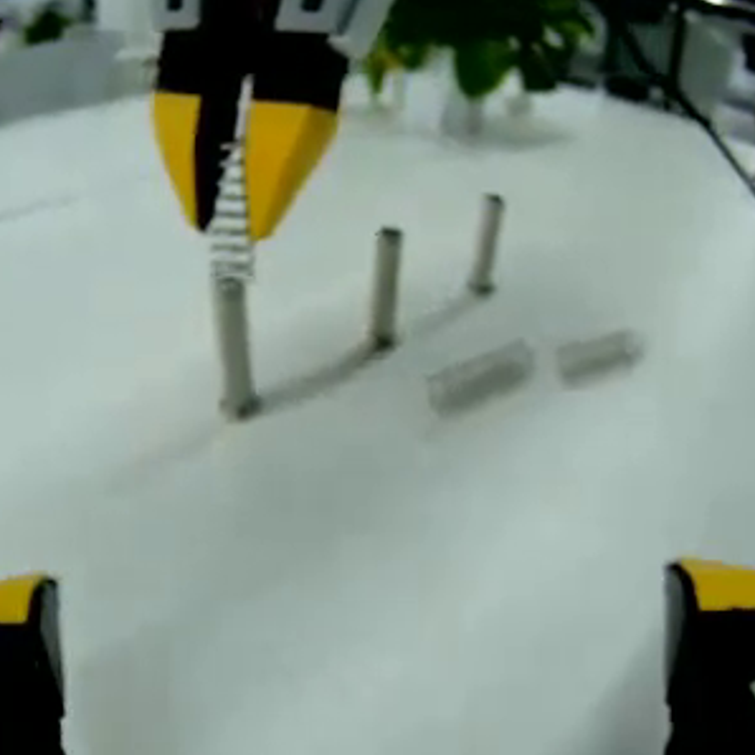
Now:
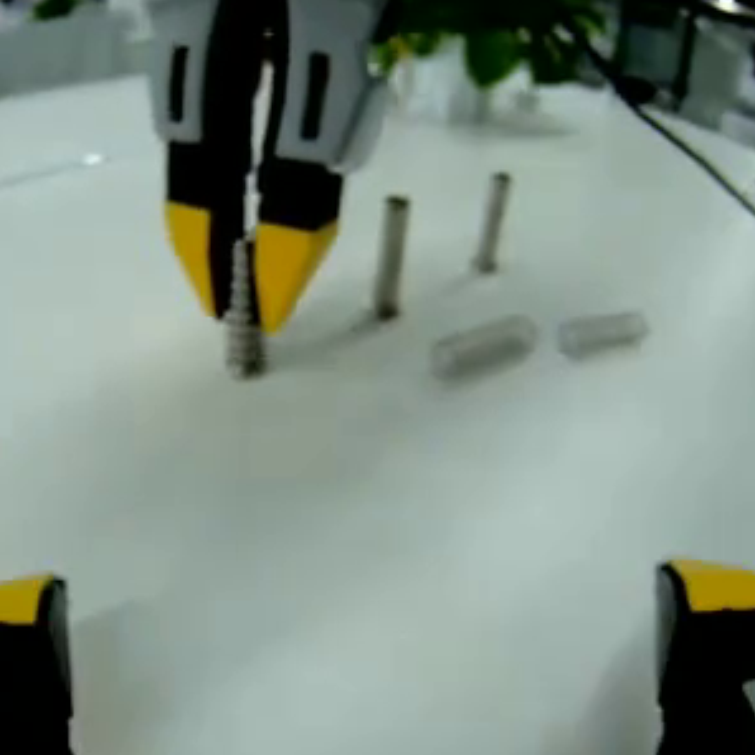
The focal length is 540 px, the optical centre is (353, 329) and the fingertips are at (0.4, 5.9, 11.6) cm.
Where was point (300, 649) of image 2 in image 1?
[302, 677]
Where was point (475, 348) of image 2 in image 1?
[471, 376]
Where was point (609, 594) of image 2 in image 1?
[610, 613]
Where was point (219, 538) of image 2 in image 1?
[220, 574]
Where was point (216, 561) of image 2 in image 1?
[218, 595]
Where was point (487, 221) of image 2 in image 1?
[481, 242]
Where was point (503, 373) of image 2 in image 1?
[501, 400]
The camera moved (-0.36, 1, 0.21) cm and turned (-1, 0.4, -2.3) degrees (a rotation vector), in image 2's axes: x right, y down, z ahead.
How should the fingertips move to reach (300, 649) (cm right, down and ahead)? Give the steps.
Match in image 1: (302, 677)
Lens distortion: too large to triangulate
Depth by eye ≈ 12.1 cm
Right of the camera ≈ -1.4 cm
Down from the camera ≈ 8.2 cm
Offset = (right, down, depth) - fingertips = (-1.4, 8.2, 12.1) - (0.4, 5.9, 11.6) = (-1.8, 2.3, 0.5) cm
Is that point where the fingertips would close? no
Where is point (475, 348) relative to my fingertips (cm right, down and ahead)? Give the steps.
Match in image 1: (471, 376)
Lens distortion: small
Corrected for the turn = (471, 376) rotated by (1, -0.4, 2.3) degrees = (465, 371)
Disparity in y = 371 - 348 = 23 px
Pixels from centre = 371 - 329 = 42 px
Depth = (focal length × move down - pixels from centre × move ahead) / disparity = (540 × 1 - 42 × 0.21) / 23 = (540 - 8.82) / 23 = 531.18 / 23 = 23.1 cm
Right of the camera = (x - centre x) × depth / focal length = (475 - 353) × 23.1 / 540 = 5.2 cm
Down from the camera = (y - centre y) × depth / focal length = (348 - 329) × 23.1 / 540 = 0.8 cm
Offset = (right, down, depth) - fingertips = (5.2, 0.8, 23.1) - (0.4, 5.9, 11.6) = (4.8, -5.1, 11.5) cm
Is that point where the fingertips would close? no
